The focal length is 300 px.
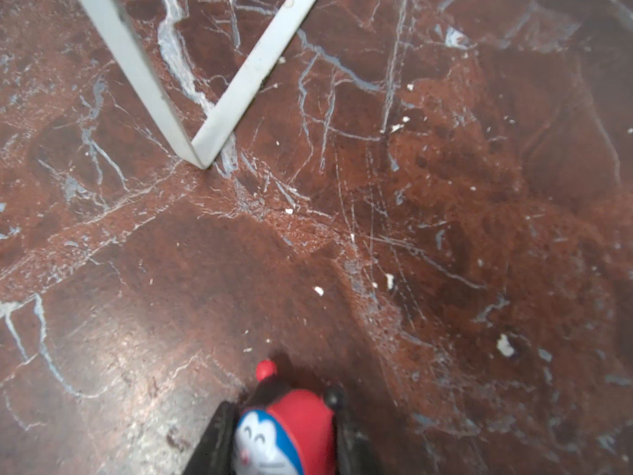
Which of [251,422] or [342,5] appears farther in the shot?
[342,5]

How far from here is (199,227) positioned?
0.113 meters

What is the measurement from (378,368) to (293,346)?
0.029 m

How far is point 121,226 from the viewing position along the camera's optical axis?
111 millimetres

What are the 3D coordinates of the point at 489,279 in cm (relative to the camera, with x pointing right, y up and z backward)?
(6.1, -1.4, -11.8)

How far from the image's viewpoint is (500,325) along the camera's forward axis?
113 millimetres

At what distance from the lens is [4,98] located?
0.122 m

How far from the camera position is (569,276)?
12.0 cm

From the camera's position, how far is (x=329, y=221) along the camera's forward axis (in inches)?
4.66

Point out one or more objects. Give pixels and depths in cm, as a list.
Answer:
- red-and-black-headed toy [293, 437]: 7.2 cm

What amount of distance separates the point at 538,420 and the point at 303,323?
0.262ft

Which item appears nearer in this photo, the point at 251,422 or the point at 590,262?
the point at 251,422

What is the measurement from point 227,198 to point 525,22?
0.507 feet

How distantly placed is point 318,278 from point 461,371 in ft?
0.183

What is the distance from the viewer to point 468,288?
0.380 ft

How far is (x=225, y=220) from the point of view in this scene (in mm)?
115

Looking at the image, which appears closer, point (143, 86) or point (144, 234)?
point (143, 86)

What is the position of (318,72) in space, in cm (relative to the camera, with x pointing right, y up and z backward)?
(0.0, 6.8, -13.7)
